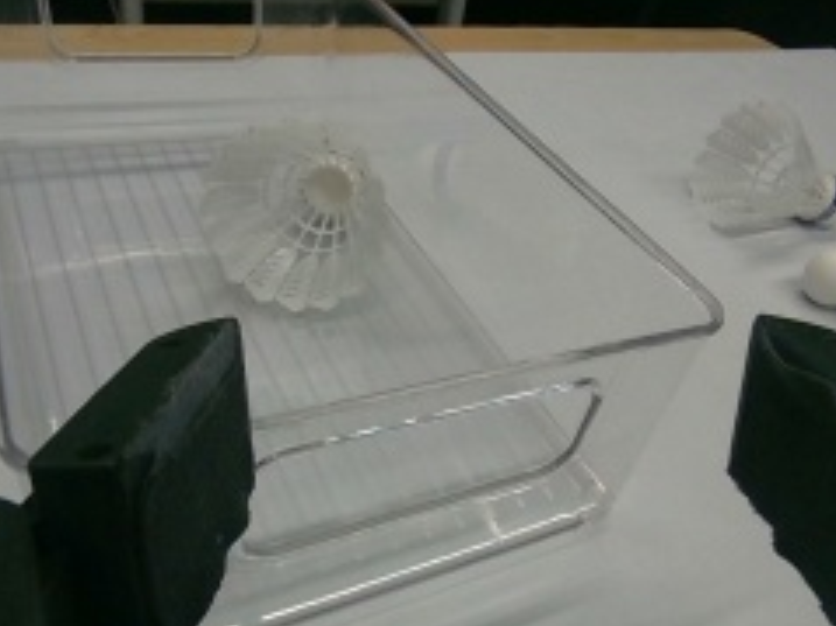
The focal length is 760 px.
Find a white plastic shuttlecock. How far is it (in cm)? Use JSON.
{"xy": [764, 183], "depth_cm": 39.1}
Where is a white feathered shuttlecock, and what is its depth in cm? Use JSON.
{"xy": [274, 250], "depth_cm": 28.8}
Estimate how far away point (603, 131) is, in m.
0.451
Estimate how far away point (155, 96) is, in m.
0.378
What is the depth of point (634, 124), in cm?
46.6
